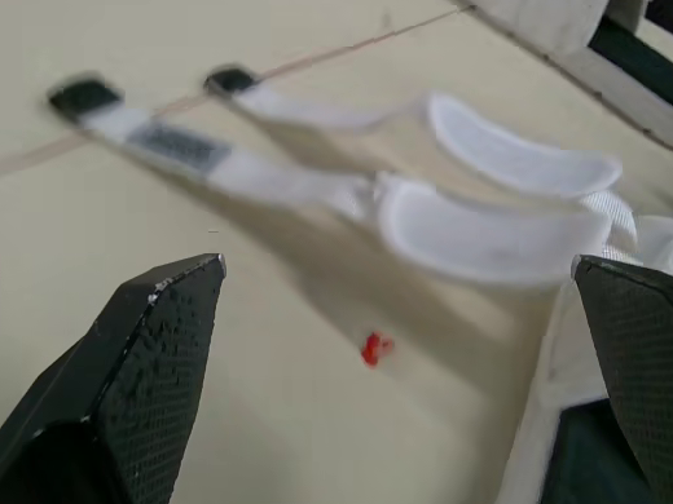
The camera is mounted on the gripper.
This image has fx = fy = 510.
Measured from the camera, the farther of pixel (210,180) and pixel (495,438) is pixel (210,180).
Between pixel (475,163) and pixel (321,346), the one more in the foreground is pixel (321,346).
From the lens, pixel (117,309) is about 0.071 m away.
In the real scene, pixel (475,163) and pixel (117,309) are separated by 0.161 m, point to point.
Pixel (413,401) lies at roughly 0.170 m from the camera.
Pixel (475,399) is at a depth of 0.177 m.
